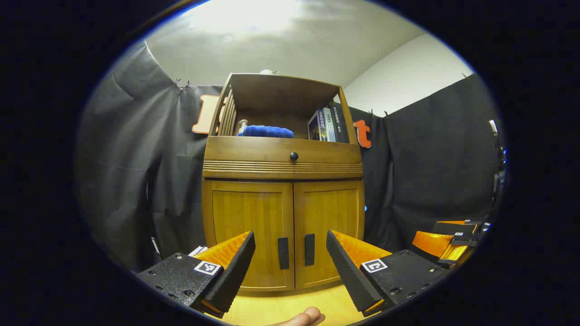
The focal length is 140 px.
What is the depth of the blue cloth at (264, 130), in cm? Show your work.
True size ≈ 16.8 cm
Edge pixels: (244, 130), (293, 132)
Apparent size = √((293 − 244)² + (132 − 130)²) = 49 px
Depth = focal length × true size ÷ apparent size = 140 × 16.8 ÷ 49 = 48.0 cm
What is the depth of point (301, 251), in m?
0.385
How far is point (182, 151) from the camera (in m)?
0.650
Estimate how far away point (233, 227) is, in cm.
35.6
